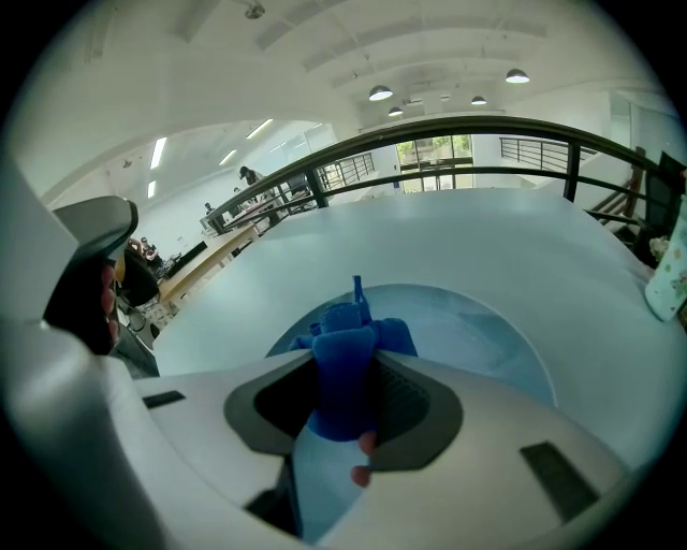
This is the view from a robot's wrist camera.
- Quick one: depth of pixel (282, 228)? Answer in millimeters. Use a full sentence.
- The z-distance from the camera to pixel (282, 228) is 677 mm.
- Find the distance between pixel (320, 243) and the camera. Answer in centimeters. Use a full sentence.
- Pixel (320, 243) sits 42.3 cm from the camera.
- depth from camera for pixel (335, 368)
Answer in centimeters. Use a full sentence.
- Along the camera's viewing axis, pixel (335, 368) is 8.3 cm out.
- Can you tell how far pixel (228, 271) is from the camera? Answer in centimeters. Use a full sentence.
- Pixel (228, 271) has a depth from the camera of 47.8 cm.
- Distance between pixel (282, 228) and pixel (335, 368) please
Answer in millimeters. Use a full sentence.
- Pixel (282, 228) and pixel (335, 368) sit about 691 mm from each other.
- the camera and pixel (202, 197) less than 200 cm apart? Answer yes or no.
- No
